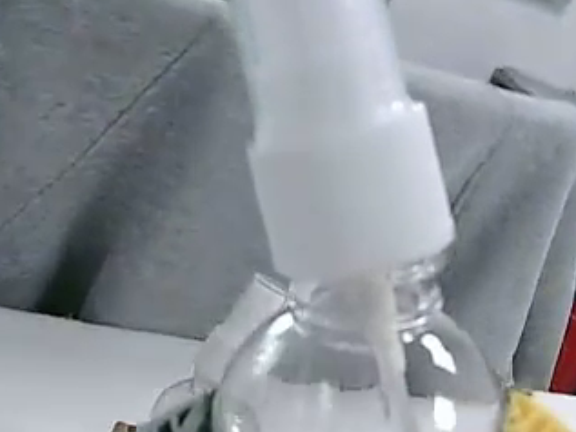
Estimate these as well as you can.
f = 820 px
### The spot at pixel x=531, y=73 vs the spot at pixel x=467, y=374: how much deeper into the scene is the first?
about 92.0 in

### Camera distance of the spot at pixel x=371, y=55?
about 3.6 in

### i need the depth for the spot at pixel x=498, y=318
about 23.6 in

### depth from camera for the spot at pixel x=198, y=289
about 21.1 in

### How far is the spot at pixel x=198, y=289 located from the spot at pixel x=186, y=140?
about 4.0 in

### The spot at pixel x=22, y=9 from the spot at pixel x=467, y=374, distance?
about 16.0 in

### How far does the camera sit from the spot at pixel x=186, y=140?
about 19.5 in

